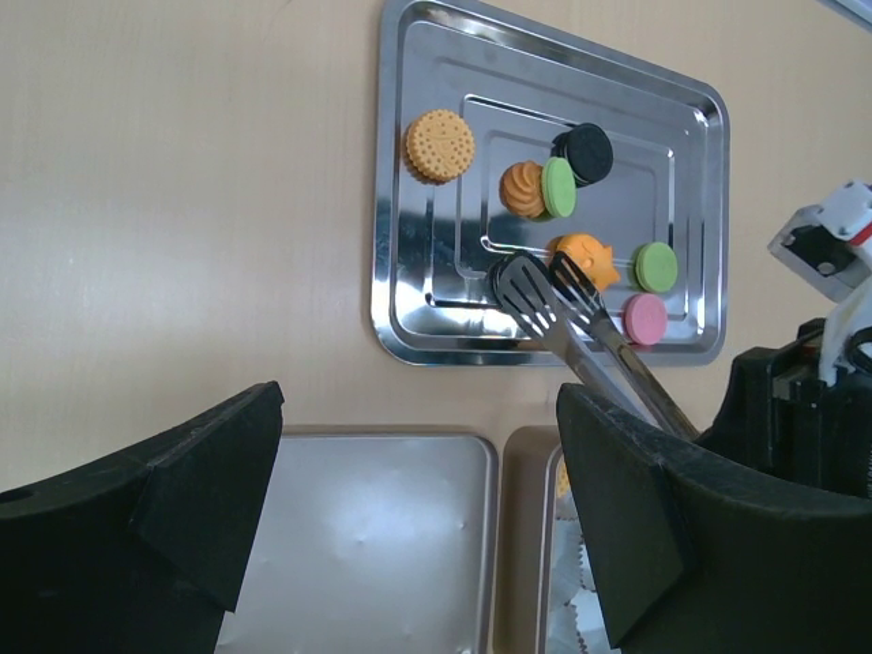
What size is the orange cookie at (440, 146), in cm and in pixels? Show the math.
Actual size: about 4.5 cm
Edges: (421, 118), (459, 174)
Size in pixels = sqrt((459 - 421)^2 + (174 - 118)^2) = 68 px
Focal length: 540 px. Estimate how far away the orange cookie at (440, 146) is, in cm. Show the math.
Distance from the camera = focal length * actual size / size in pixels = 540 * 4.5 / 68 = 35.7 cm
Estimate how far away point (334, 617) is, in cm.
34.0
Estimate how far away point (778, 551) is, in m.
0.055
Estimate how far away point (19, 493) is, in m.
0.075
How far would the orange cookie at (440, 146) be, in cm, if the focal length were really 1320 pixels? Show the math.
Distance from the camera = focal length * actual size / size in pixels = 1320 * 4.5 / 68 = 87.4 cm
